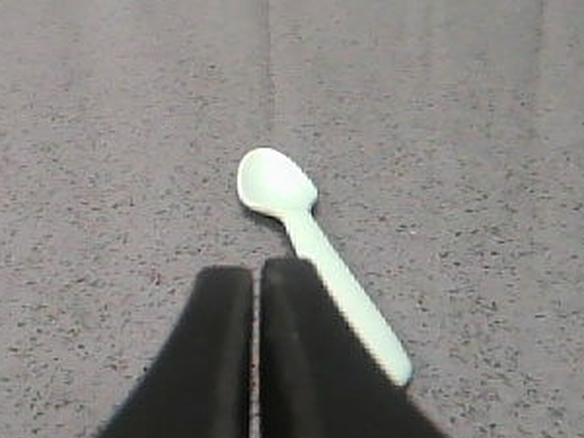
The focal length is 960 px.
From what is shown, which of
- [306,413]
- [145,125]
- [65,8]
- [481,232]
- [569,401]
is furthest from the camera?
[65,8]

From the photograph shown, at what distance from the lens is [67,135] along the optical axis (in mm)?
490

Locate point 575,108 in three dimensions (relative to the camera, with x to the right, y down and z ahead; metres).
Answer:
(0.150, -0.059, 0.522)

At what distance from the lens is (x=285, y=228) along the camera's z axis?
1.324 ft

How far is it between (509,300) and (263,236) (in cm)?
9.9

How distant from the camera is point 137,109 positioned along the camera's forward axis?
20.49 inches

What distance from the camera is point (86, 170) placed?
454 millimetres

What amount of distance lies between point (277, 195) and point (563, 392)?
5.61 inches

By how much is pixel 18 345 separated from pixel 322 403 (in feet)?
0.871

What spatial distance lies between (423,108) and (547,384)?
0.232 metres

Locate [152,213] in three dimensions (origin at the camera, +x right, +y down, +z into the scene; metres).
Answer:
(-0.059, -0.002, 0.416)

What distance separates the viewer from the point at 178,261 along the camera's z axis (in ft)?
1.251

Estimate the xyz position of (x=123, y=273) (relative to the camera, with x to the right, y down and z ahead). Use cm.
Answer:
(-6.4, 2.1, 37.4)

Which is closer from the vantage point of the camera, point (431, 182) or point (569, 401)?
point (569, 401)

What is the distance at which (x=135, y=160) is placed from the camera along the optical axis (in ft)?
1.520

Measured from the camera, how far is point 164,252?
15.32 inches

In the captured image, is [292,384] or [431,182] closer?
[292,384]

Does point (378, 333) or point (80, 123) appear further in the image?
point (80, 123)

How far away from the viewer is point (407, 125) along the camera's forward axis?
0.500 meters

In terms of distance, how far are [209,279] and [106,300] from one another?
0.254 m

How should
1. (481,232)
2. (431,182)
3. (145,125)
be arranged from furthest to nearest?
1. (145,125)
2. (431,182)
3. (481,232)

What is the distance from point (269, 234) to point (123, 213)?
0.218 ft

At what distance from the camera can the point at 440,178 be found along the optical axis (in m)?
0.448
